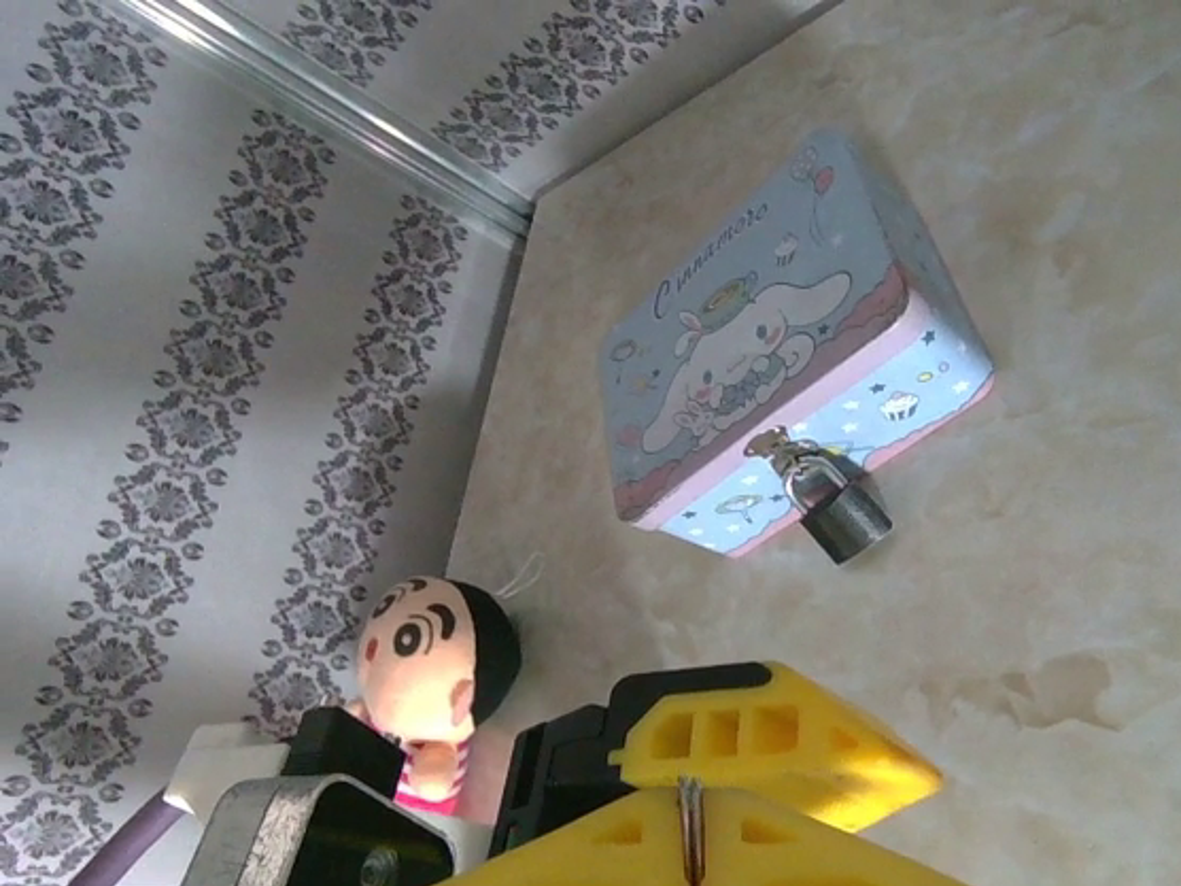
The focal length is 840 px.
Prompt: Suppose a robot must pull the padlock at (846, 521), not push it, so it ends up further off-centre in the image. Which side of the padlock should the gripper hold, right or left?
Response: right

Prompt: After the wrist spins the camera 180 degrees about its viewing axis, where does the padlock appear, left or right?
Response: left

